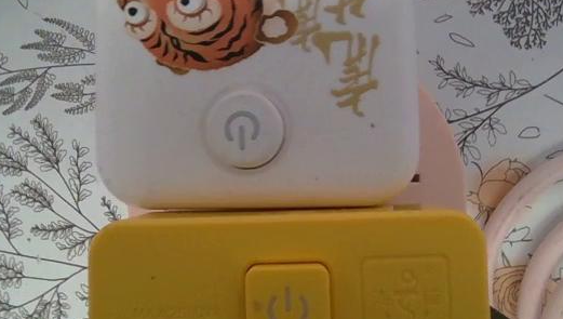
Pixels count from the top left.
how far away is the surface at (x=491, y=172) from the camera in this shot
Answer in a sentence.
=> It's about 15.6 cm away.
how far away is the tiger-printed cube @ (x=250, y=48) from the camera in this shot
Tell me briefly.
=> Roughly 7.0 cm.
I need the actual distance from the yellow socket cube @ (x=177, y=302) to the surface at (x=91, y=169), not the on-screen one. Answer in a sentence.
=> I get 12.2 cm.
How long would a straight line from the surface at (x=438, y=273) to the tiger-printed cube @ (x=250, y=48) be? Answer in a sentence.
=> It comes to 4.3 cm.
which of the yellow socket cube @ (x=177, y=302) and the surface at (x=77, y=318) does the camera see from farther away
Answer in a sentence.
=> The surface at (x=77, y=318) lies farther out.
What is the distance between the surface at (x=77, y=318) and the surface at (x=491, y=172), measured point to point? Answer in a sentence.
=> My estimate is 16.0 cm.
